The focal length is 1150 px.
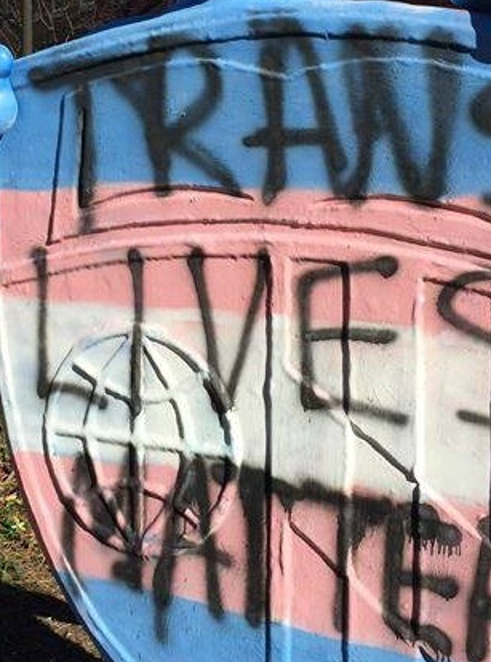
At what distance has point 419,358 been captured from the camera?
1.99 m

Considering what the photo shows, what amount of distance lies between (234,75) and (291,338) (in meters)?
0.49

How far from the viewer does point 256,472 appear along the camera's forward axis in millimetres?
2184

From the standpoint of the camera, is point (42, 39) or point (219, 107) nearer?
point (219, 107)

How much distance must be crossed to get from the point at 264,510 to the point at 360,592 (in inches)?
9.6

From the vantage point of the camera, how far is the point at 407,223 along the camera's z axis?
197 centimetres

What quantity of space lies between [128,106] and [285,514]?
2.71 feet

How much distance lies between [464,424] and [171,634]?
76cm

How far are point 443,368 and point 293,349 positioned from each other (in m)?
0.30

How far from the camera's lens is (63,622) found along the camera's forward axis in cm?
386

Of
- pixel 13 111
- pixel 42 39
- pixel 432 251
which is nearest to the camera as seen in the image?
pixel 432 251

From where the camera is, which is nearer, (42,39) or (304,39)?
(304,39)

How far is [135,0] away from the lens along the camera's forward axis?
1563cm

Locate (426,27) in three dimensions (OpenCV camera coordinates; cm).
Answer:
(30, -50, 190)

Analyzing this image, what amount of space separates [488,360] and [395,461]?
0.26 meters

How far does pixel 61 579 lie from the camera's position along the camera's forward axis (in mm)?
2420

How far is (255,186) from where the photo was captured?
2.12 m

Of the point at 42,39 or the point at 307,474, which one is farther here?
the point at 42,39

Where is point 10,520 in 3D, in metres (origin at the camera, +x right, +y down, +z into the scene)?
(-0.97, 0.78, 4.81)

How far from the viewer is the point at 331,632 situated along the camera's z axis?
2108mm

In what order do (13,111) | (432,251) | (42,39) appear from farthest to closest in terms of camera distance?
(42,39) → (13,111) → (432,251)

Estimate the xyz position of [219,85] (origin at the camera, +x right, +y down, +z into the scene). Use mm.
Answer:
(-46, -449, 2124)

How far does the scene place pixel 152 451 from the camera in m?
2.29
